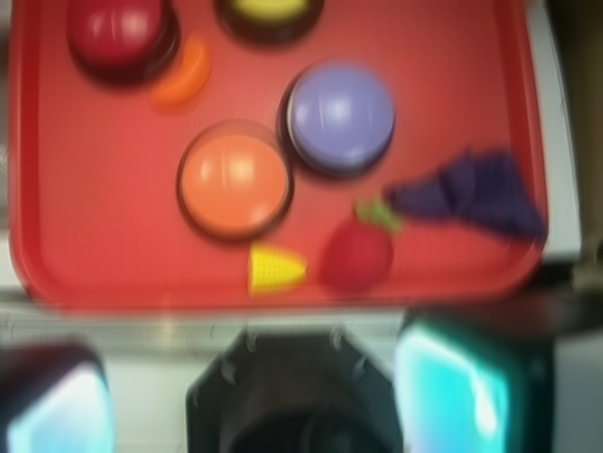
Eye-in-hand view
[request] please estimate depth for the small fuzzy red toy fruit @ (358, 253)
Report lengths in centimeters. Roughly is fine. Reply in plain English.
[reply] Its depth is about 26 cm.
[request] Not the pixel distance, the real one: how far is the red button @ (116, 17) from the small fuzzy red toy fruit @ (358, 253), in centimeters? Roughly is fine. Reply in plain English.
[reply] 23 cm
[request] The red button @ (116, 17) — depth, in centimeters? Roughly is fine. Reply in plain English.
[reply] Estimated at 25 cm.
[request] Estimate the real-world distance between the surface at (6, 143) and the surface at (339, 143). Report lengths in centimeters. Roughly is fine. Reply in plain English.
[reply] Straight line: 26 cm.
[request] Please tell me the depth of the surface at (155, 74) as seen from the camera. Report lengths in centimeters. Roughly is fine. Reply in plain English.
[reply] The surface at (155, 74) sits about 28 cm away.
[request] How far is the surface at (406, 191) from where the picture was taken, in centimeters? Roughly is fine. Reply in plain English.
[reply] The surface at (406, 191) sits about 29 cm away.
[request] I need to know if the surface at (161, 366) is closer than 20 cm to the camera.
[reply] nope
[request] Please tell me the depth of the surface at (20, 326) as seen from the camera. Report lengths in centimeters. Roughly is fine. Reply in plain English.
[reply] About 26 cm from the camera.
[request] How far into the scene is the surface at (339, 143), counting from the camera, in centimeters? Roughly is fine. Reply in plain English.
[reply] About 27 cm from the camera.
